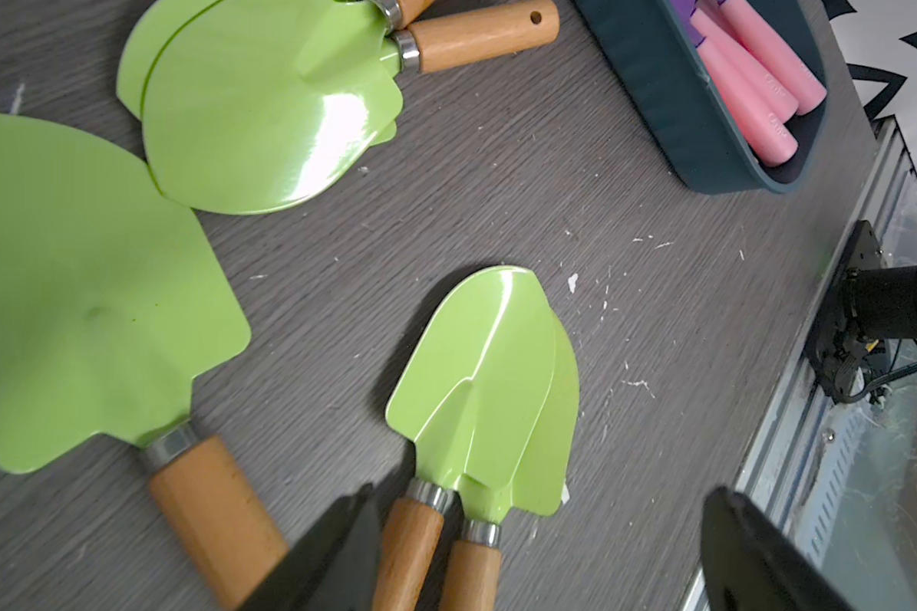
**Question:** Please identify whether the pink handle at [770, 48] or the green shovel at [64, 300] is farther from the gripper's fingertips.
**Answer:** the pink handle

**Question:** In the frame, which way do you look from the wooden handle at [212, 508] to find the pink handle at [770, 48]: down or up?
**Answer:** up

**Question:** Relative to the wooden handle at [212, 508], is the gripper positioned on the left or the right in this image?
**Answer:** right

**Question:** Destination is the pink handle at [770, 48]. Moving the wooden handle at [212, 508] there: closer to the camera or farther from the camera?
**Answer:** farther

